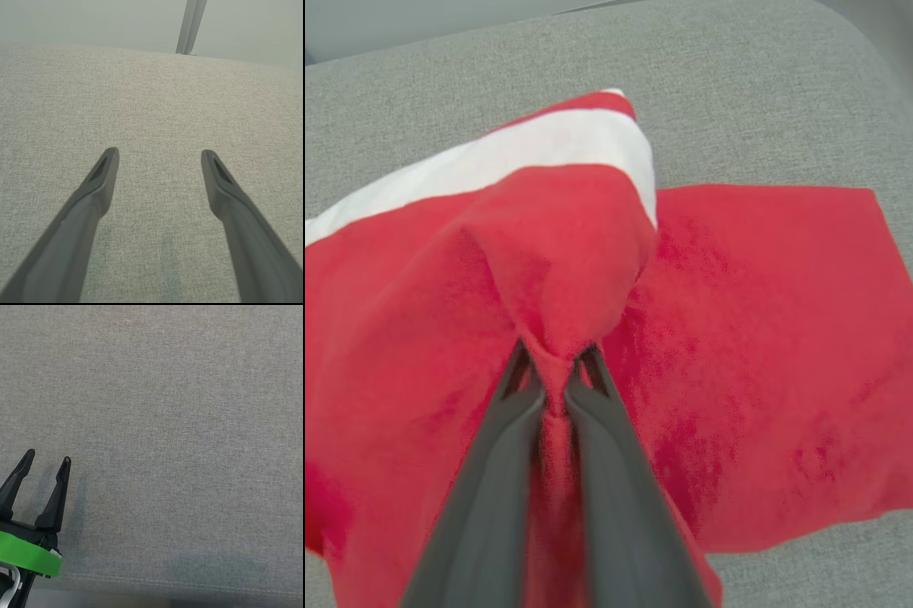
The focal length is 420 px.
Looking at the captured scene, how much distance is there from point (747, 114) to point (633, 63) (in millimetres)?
59

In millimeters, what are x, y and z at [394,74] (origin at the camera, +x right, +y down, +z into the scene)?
(-102, -111, 184)

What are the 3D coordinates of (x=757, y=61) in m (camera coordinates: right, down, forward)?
(0.073, -0.121, 0.218)

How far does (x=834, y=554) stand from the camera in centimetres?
18.4

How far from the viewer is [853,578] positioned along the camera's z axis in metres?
0.18

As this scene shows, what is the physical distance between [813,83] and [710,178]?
0.08 m

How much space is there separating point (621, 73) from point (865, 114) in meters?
0.12

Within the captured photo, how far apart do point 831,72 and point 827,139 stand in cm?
4.4

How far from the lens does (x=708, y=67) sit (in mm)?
211

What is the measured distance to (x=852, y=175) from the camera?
8.20 inches

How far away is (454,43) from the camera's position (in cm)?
19.2

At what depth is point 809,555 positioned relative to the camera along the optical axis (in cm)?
18.1

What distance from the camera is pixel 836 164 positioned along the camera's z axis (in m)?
0.21

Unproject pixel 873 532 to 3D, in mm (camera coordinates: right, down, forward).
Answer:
(107, 93, 185)

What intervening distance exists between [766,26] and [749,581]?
26.1 centimetres

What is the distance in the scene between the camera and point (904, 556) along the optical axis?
185mm

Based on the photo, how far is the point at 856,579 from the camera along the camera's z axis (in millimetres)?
183
